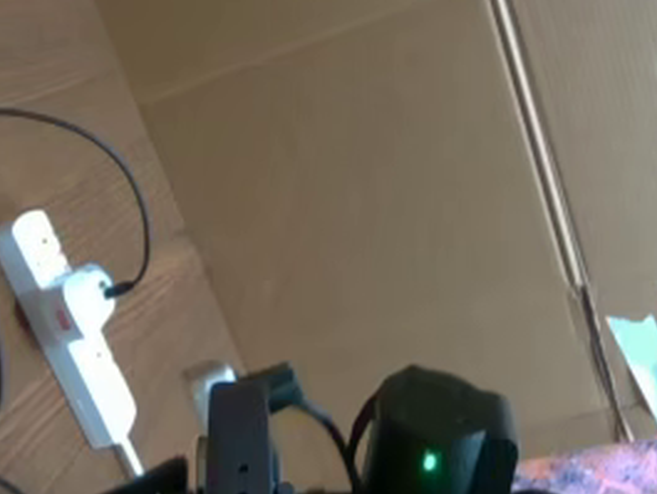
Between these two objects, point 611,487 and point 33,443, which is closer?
point 33,443

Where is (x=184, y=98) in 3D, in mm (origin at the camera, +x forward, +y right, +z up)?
(973, -177, 181)

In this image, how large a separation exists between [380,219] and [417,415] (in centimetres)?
60.5

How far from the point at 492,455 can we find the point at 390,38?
62.4cm

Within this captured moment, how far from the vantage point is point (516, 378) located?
1.037 m

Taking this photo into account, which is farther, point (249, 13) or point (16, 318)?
point (249, 13)

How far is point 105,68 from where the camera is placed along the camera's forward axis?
36.18 inches

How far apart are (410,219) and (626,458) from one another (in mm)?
418

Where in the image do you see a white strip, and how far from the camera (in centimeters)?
(68, 311), 61.0 centimeters

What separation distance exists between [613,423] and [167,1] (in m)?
0.753

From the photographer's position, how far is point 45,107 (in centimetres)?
76.3

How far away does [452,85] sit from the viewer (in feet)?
3.057

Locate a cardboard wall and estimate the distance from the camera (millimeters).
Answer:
[454,127], 945 millimeters

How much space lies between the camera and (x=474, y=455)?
39.6 cm

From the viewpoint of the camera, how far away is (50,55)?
79.9 cm

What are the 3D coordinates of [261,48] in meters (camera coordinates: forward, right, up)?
(0.944, -0.081, 0.232)

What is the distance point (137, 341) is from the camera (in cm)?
80.6

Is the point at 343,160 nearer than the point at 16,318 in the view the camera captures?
No

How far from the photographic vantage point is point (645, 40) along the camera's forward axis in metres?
0.896
